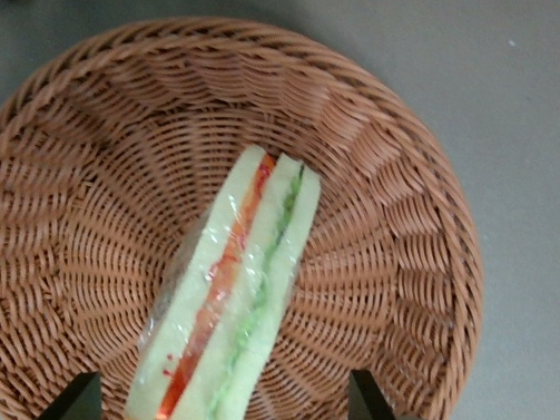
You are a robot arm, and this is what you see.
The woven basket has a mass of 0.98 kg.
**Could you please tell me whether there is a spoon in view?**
No, there is no spoon in view.

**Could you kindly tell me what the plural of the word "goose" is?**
The plural of "goose" is "geese".

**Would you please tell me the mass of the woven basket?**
The woven basket has a mass of 0.98 kg.

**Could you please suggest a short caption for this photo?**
Wrapped sandwich in a wicker basket

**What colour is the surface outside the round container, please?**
Grey

**From where this photo was taken, how far away is the point at (82,406)?**
roughly 13.0 cm

**Estimate depth: the point at (371,212).**
roughly 25.8 cm

**For my depth test, please say which of the point seen at (229,309) and the point at (373,212) is the farther object.**
the point at (373,212)

